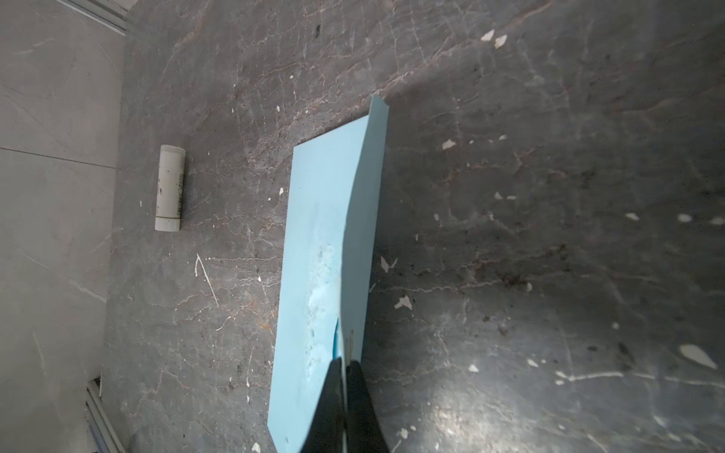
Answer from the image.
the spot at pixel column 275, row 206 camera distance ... 22.3 cm
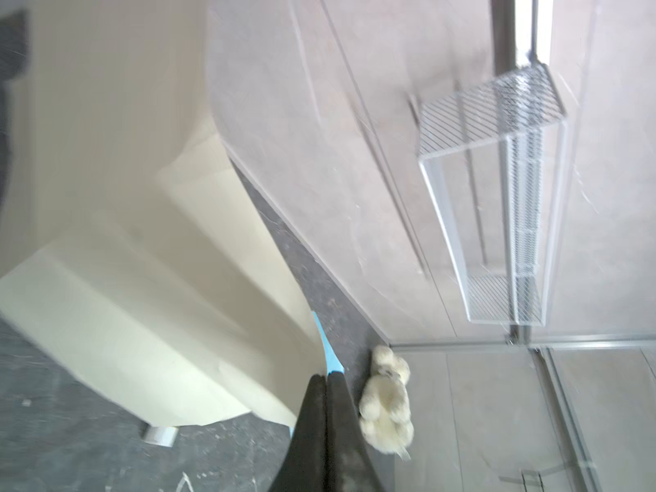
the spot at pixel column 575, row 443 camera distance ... 72.8 cm
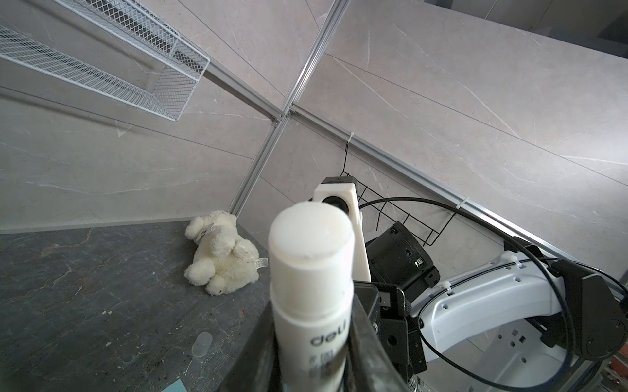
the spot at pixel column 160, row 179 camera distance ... 58.2 cm
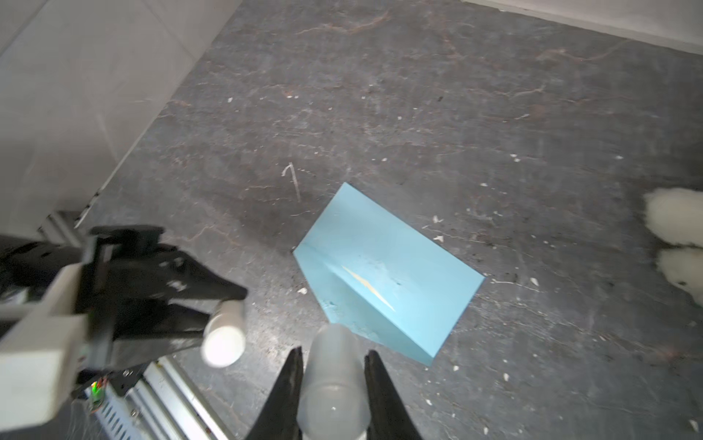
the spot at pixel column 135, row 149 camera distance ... 51.6 cm
